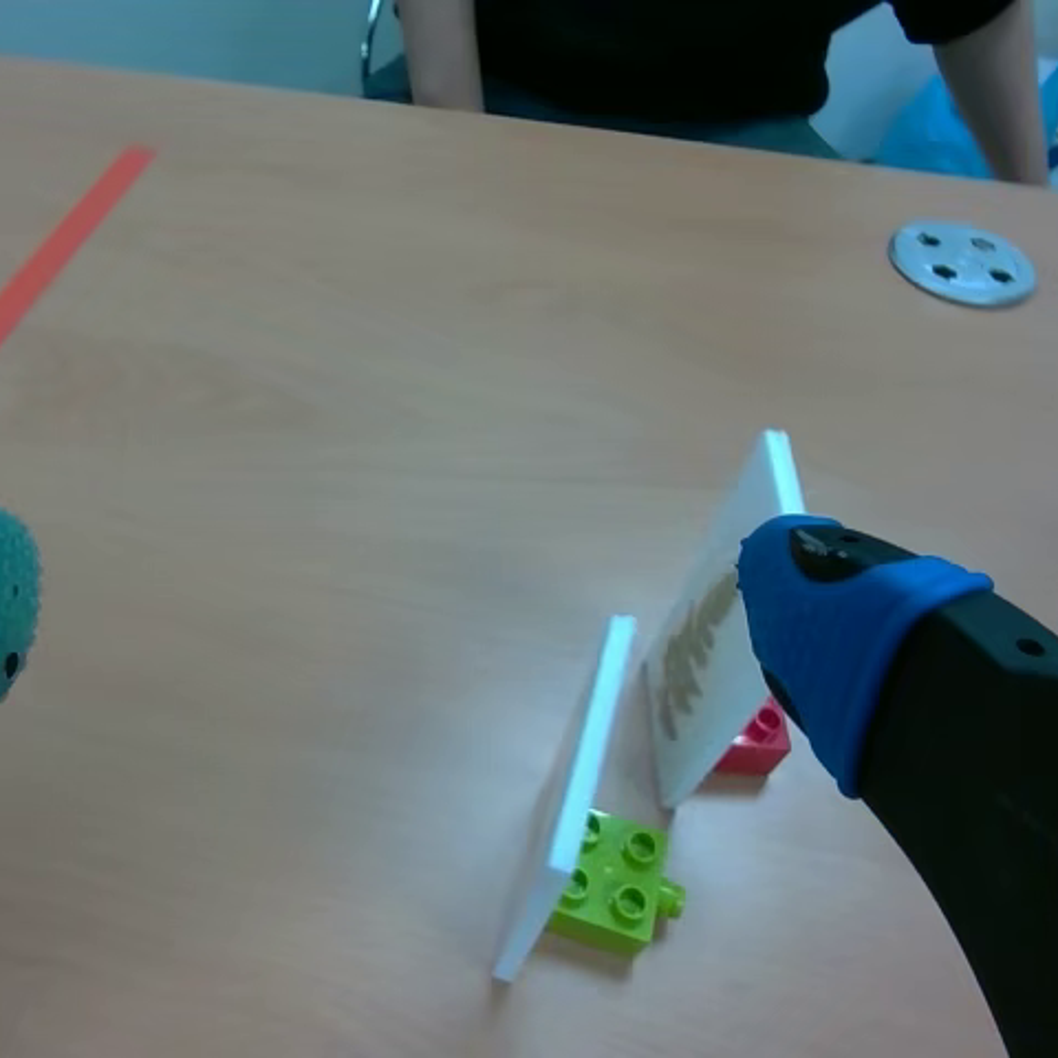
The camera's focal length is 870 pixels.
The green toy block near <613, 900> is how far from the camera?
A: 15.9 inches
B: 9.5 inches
B
